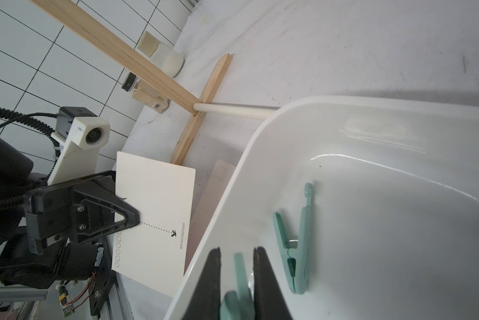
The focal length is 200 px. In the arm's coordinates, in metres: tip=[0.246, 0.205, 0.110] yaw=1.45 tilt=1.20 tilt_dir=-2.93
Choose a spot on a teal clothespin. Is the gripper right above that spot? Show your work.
Teal clothespin: pixel (294, 249)
Going straight down, the gripper lands at: (315, 274)
Error right in the image ≈ -0.010 m
Error up in the image ≈ 0.015 m
Image right, in the arm's axes = (cos(yaw), sin(yaw)) = (cos(1.45), sin(1.45)) = (0.121, 0.993)
Image up, in the arm's axes = (-sin(yaw), cos(yaw)) = (-0.993, 0.121)
Move = error right × image right + error up × image up = -0.010 × (0.121, 0.993) + 0.015 × (-0.993, 0.121) = (-0.016, -0.008) m
Target = tip + move = (0.246, 0.205) + (-0.016, -0.008) = (0.230, 0.197) m
Distance to move = √((-0.016)² + (-0.008)²) = 0.018 m
Lined up (within 0.02 m)? 0.018 < 0.02, so yes
